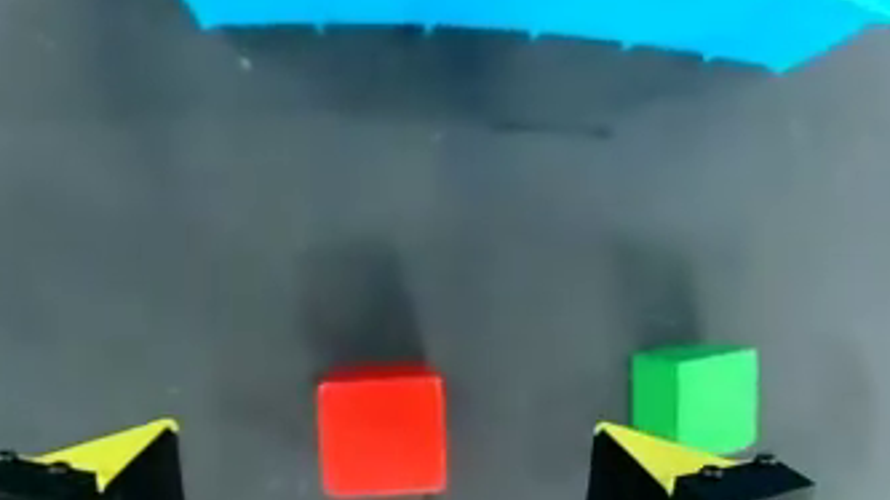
- Could you tell me whether the small red cube @ (380, 413) would fit into a gap 50 millimeters wide? Return a boolean.
- true
